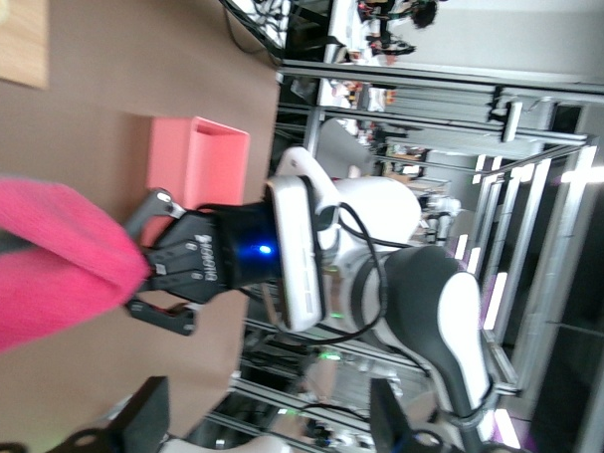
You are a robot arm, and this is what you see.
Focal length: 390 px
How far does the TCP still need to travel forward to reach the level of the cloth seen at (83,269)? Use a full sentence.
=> Ignoring sideways offset, the cloth seen at (83,269) is ahead of the fingertips along the gripper's pointing direction by 98 mm.
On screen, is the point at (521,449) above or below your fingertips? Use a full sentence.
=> The point at (521,449) appears below the fingertips in the photo.
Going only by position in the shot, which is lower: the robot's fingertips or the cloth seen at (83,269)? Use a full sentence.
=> The robot's fingertips are lower in the shot.
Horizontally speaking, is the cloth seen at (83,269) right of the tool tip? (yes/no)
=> No.
